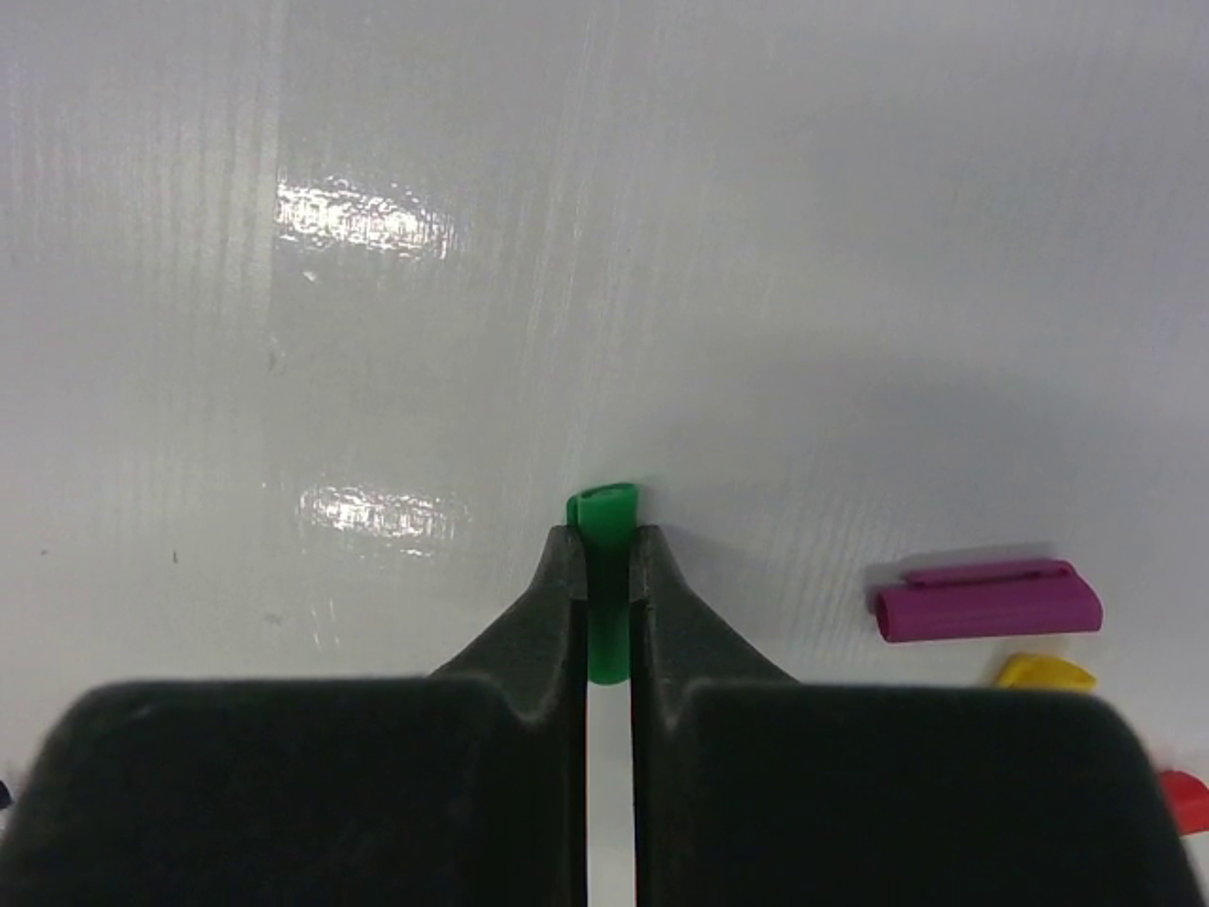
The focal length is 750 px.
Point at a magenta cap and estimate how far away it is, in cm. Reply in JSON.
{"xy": [1022, 596], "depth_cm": 14.2}
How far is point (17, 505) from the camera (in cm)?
14.7
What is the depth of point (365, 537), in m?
0.148
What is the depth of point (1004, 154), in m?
0.124
